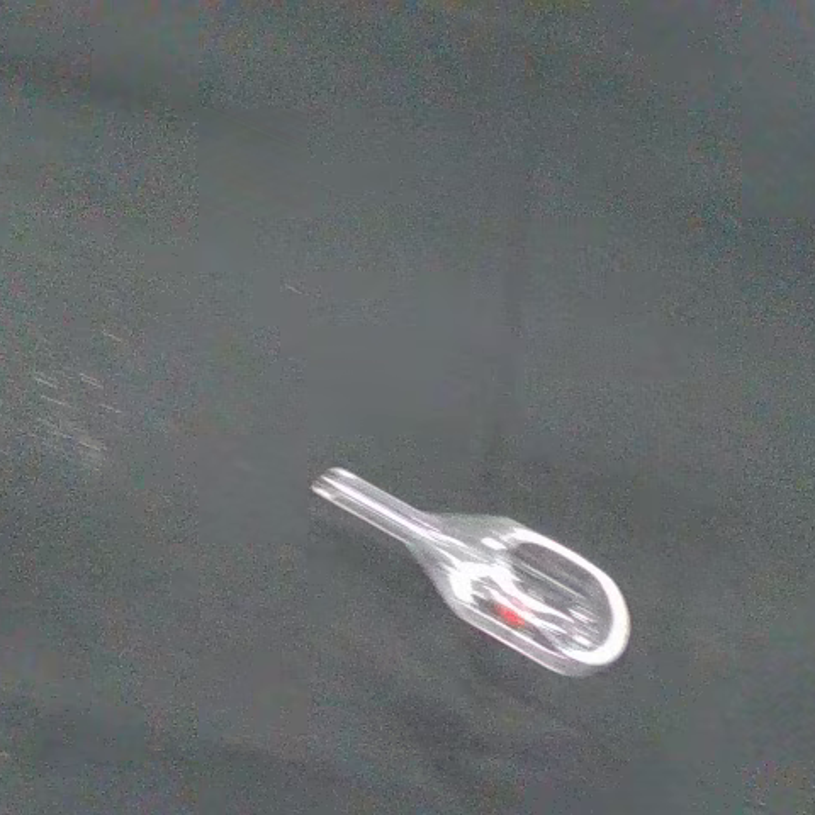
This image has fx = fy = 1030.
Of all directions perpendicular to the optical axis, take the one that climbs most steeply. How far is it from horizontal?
~40°
